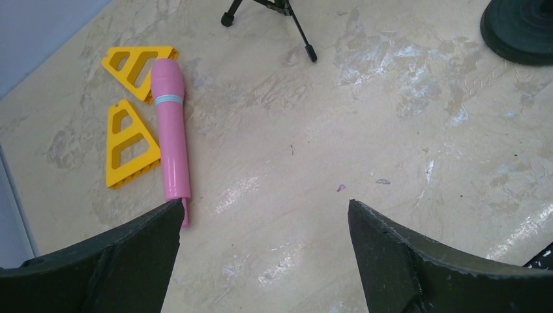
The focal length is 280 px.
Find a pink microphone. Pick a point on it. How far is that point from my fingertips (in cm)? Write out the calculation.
Where the fingertips would meet: pixel (265, 205), depth: about 14.8 cm
Pink microphone: pixel (171, 134), depth: about 36.5 cm
Ahead = object depth - fingertip depth = 36.5 - 14.8 = 21.7 cm
Right of the fingertips: about -13.5 cm
Down from the fingertips: about -5.7 cm
Total distance = sqrt(ahead^2 + right^2 + down^2) = sqrt(21.7^2 + (-13.5)^2 + (-5.7)^2) = 26.2 cm
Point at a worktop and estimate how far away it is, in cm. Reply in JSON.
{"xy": [365, 130], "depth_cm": 33.3}
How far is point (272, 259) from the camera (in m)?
0.322
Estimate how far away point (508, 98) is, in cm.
30.1
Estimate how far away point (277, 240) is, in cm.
32.6
